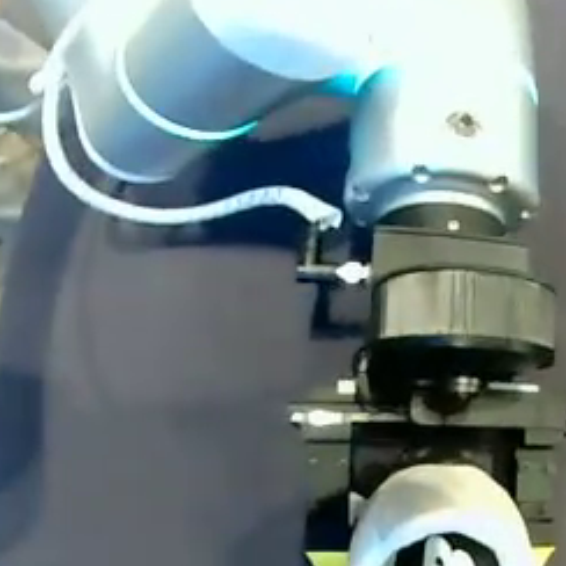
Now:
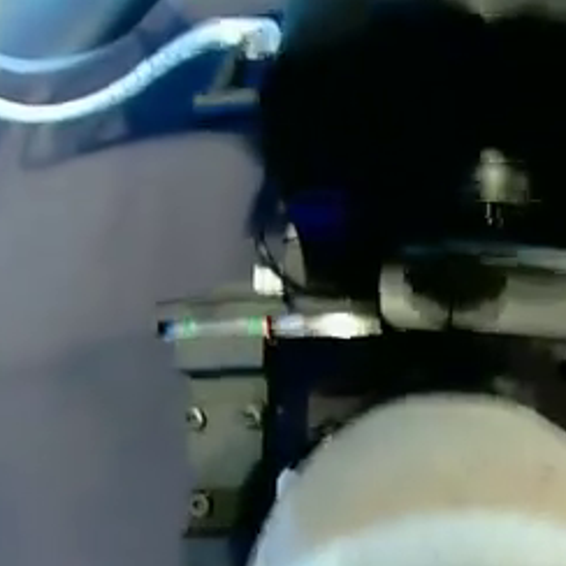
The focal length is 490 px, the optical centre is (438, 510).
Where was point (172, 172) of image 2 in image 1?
[247, 277]
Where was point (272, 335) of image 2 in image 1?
[353, 421]
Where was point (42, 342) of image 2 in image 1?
[154, 395]
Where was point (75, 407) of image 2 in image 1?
[188, 444]
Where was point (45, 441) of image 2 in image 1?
[162, 467]
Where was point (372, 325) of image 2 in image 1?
[404, 418]
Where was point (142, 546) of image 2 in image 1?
[242, 538]
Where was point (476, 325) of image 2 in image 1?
[455, 423]
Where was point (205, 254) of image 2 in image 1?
[279, 346]
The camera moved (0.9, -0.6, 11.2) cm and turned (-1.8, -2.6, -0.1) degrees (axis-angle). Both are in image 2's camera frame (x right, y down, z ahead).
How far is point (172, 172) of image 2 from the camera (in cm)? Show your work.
In image 1: (247, 277)
Lens distortion: too large to triangulate
Depth by eye ≈ 15.2 cm
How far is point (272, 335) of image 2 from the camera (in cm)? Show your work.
In image 1: (353, 421)
Lens distortion: too large to triangulate
Depth by eye ≈ 10.4 cm
